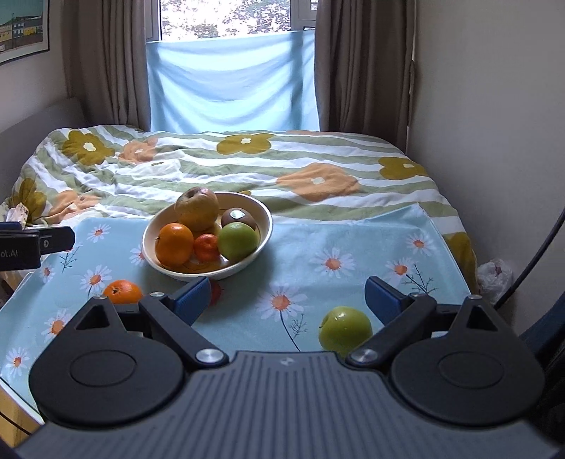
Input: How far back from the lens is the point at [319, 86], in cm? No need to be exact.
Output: 139 centimetres from the camera.
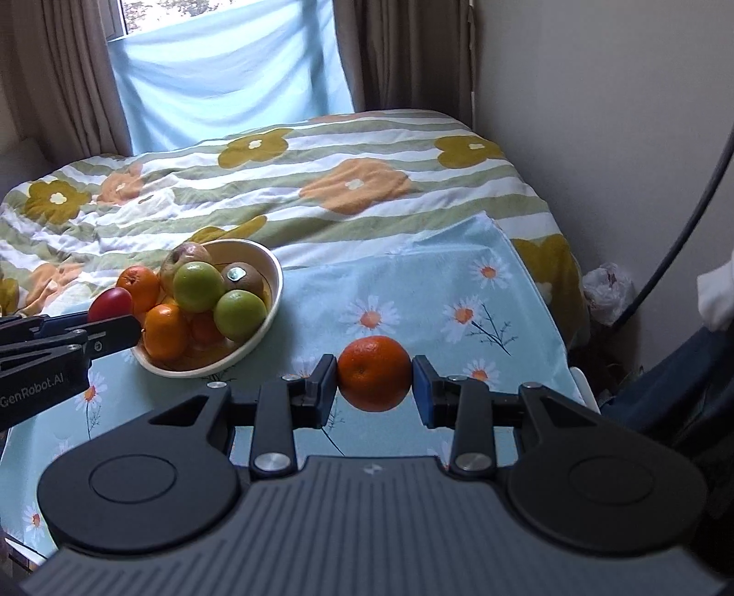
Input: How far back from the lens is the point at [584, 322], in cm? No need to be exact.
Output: 66 centimetres from the camera.
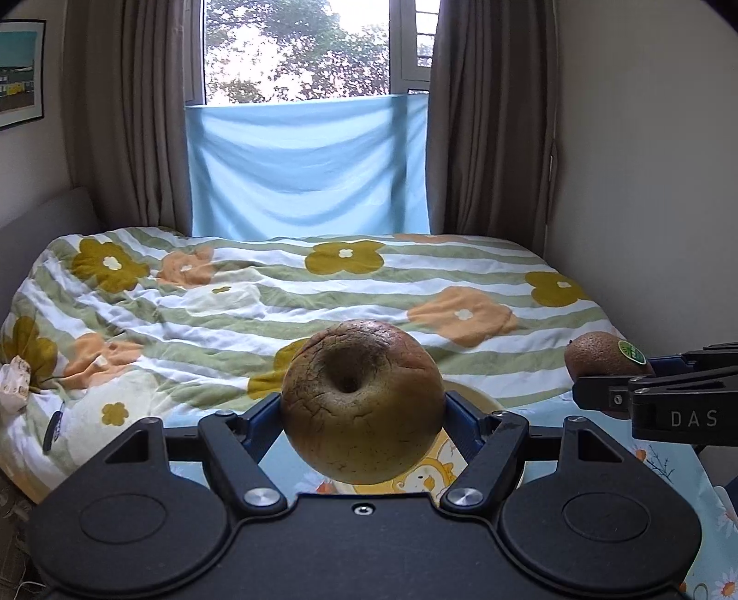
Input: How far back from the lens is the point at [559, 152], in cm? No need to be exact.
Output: 116 centimetres from the camera.
